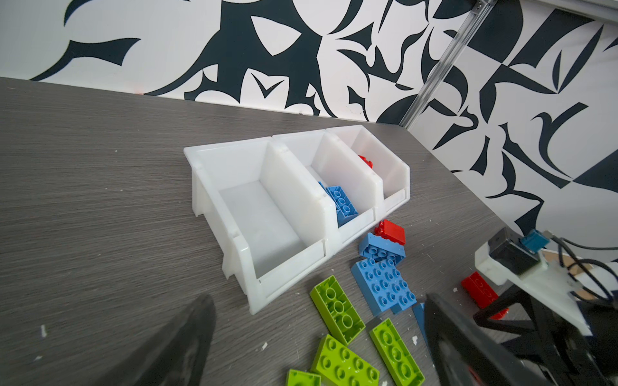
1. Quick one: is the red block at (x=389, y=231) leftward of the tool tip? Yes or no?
No.
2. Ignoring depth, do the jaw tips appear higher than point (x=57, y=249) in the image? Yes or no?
No.
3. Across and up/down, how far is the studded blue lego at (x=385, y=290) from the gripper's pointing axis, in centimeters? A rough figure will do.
10 centimeters right and 16 centimeters down.
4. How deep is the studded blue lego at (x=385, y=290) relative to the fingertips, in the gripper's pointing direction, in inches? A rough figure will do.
5 inches.
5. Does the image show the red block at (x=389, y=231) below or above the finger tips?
Above.
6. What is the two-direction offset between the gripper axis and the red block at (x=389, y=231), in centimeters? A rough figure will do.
13 centimeters right and 14 centimeters down.
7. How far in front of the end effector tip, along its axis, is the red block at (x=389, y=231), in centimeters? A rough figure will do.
23 centimeters.
